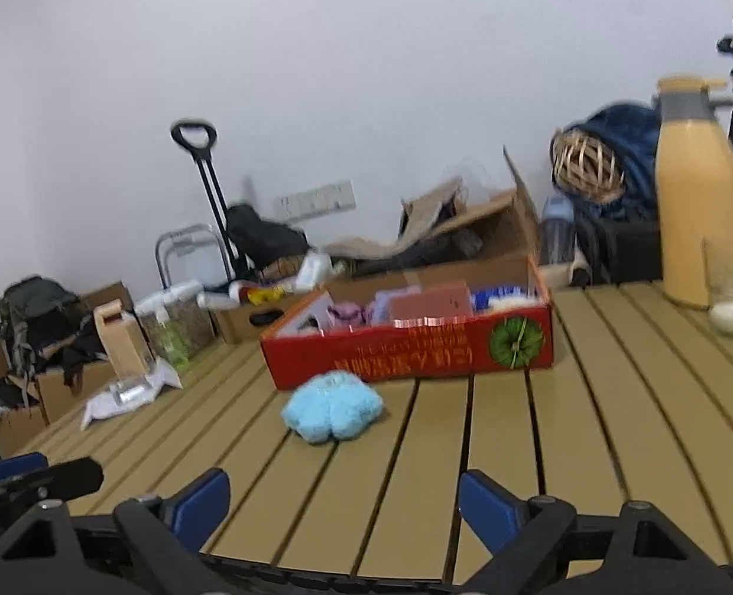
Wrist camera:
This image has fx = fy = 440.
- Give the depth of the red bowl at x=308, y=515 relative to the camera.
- Red bowl not found
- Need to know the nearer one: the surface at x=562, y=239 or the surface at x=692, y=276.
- The surface at x=692, y=276
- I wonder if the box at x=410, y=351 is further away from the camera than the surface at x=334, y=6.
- No
